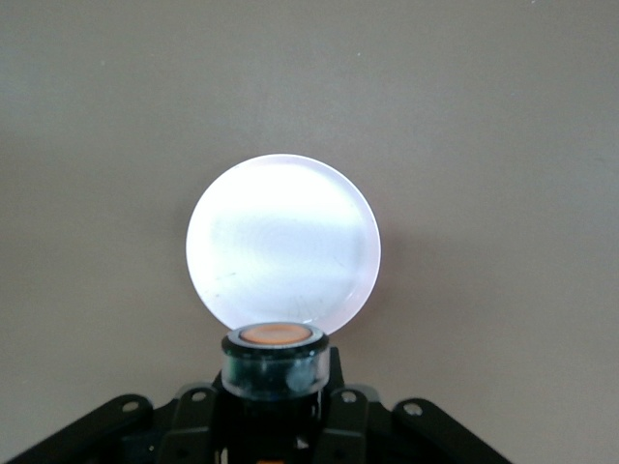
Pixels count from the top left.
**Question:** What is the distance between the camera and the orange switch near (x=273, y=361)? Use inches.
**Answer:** 4.3 in

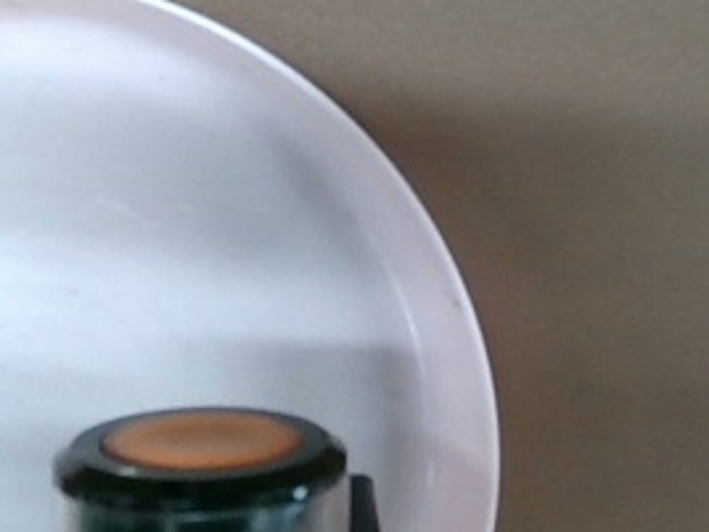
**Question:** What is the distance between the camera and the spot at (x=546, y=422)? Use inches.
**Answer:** 8.3 in

